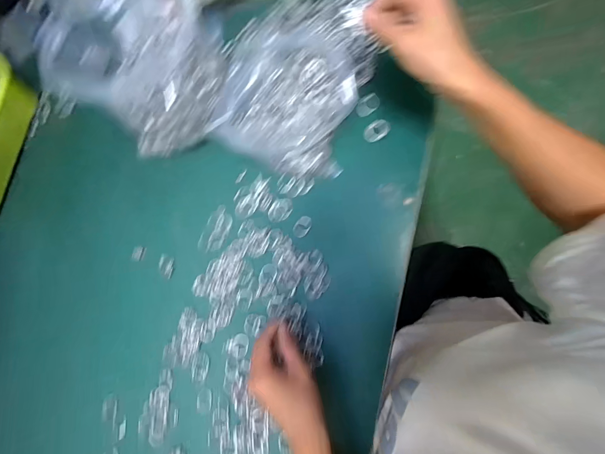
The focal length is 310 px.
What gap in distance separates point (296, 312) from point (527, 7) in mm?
1268

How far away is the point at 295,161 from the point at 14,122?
0.437m

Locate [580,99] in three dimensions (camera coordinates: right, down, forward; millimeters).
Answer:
(852, -389, 961)

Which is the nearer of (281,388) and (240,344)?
(281,388)

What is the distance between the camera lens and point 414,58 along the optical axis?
0.925 ft

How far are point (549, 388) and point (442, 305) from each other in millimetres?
298

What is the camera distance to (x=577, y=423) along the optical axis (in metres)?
0.162

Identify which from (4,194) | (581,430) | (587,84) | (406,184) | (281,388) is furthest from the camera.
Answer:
(587,84)

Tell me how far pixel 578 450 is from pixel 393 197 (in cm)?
29.0

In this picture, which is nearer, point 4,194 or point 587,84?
point 4,194

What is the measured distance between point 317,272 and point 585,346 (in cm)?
26.8

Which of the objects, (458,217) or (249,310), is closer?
(249,310)

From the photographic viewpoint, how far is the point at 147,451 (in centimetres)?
43.4

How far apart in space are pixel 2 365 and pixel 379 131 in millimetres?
661

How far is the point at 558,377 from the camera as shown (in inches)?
7.08

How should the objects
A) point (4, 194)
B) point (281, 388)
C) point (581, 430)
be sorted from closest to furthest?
point (581, 430) → point (281, 388) → point (4, 194)

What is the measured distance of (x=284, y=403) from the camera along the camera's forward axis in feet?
1.045

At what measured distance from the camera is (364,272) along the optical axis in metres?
0.420

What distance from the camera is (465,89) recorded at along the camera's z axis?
0.919 ft

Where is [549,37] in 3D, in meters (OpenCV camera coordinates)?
(0.786, -0.603, 0.999)

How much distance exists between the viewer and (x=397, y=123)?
15.63 inches

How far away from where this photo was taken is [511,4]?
1.045m

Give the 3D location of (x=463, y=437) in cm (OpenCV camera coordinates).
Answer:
(10.5, 13.7, 20.5)
